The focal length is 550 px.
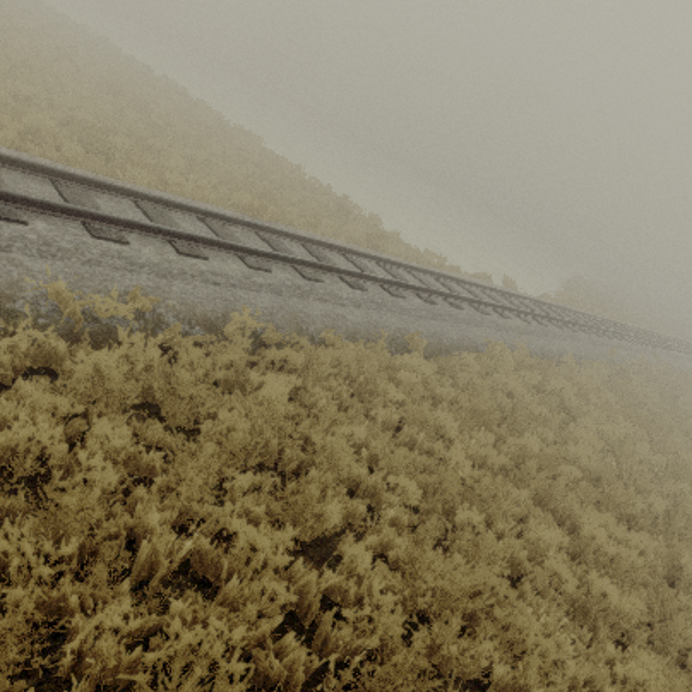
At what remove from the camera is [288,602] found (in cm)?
449

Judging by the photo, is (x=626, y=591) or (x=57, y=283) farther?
(x=57, y=283)

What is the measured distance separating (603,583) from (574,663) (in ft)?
4.66

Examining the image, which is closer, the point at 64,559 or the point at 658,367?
the point at 64,559

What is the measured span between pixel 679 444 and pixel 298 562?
12.3m

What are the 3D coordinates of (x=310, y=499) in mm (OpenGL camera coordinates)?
(-317, -1509, -5366)

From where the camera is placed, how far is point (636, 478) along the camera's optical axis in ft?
30.3

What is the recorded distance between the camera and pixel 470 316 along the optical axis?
14.2m

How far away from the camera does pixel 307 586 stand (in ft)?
15.1

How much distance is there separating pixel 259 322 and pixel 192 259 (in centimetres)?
155

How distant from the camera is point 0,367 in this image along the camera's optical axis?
5.86m

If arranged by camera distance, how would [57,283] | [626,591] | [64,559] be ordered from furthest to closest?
[57,283], [626,591], [64,559]

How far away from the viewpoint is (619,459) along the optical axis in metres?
10.5

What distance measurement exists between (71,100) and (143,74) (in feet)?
41.1

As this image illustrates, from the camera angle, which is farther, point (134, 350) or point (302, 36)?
point (302, 36)

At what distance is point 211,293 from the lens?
28.4 ft

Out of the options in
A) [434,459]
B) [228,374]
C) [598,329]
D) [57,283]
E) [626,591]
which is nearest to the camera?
[626,591]

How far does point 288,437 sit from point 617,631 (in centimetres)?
442

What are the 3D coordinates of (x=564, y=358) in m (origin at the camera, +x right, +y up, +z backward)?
(6.49, -0.39, -15.48)

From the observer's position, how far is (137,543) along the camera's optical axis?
15.4 feet
